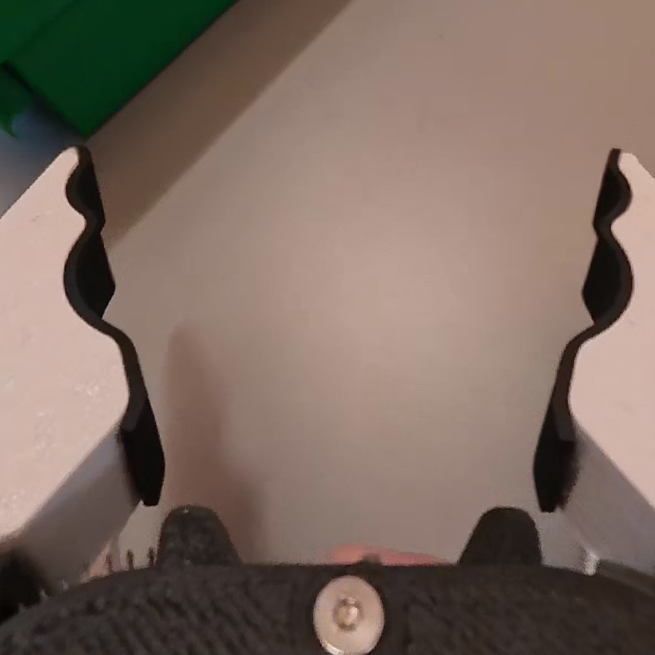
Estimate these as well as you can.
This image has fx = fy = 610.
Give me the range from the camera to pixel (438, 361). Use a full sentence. Seen from the camera, pixel (438, 361) lies at a depth of 175 mm.
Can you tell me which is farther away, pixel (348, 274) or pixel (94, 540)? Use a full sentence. Seen from the camera, of pixel (348, 274) and pixel (94, 540) the further one is pixel (348, 274).
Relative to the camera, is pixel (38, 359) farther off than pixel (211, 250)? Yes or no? No.
